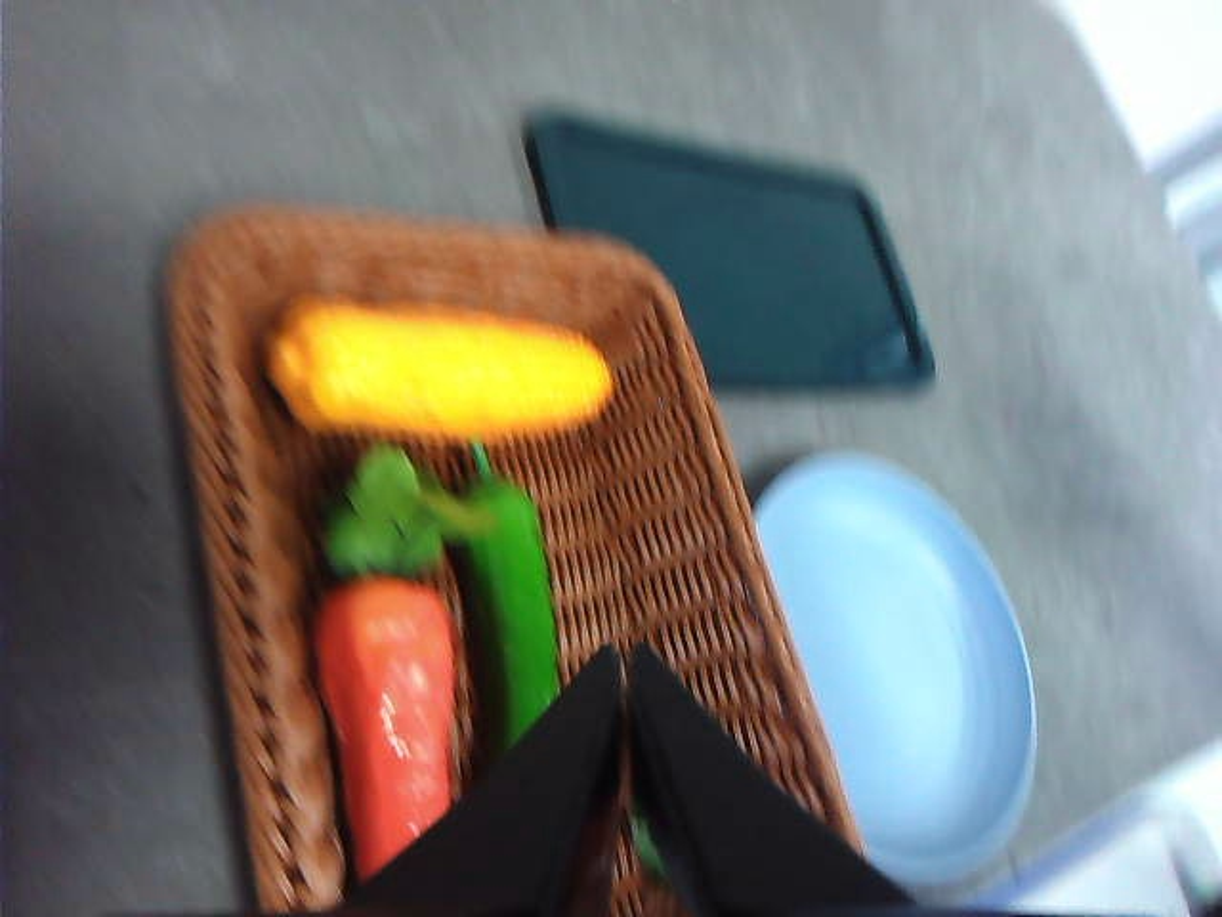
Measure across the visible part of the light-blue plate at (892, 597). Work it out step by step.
Real span ≈ 21.2 cm
Edge pixels: (845, 456), (985, 862)
Span in the image = √((985 - 845)² + (862 - 456)²) = 429 px
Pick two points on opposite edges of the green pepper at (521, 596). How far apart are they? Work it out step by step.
Real span ≈ 2.7 cm
Edge pixels: (474, 602), (550, 594)
Span in the image = √((550 - 474)² + (602 - 594)²) = 76 px
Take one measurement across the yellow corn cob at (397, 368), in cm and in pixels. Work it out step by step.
Real span ≈ 13.4 cm
Edge pixels: (269, 361), (610, 381)
Span in the image = √((610 - 269)² + (381 - 361)²) = 342 px
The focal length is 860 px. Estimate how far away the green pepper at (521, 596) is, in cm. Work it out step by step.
Depth = focal length · real span / span in the image = 860 · 2.7 / 76 = 30.6 cm
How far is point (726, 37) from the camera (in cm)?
60.1
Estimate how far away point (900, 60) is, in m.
0.739
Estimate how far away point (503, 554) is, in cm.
30.7
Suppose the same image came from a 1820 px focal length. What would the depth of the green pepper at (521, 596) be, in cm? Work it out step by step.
Depth = focal length · real span / span in the image = 1820 · 2.7 / 76 = 64.7 cm
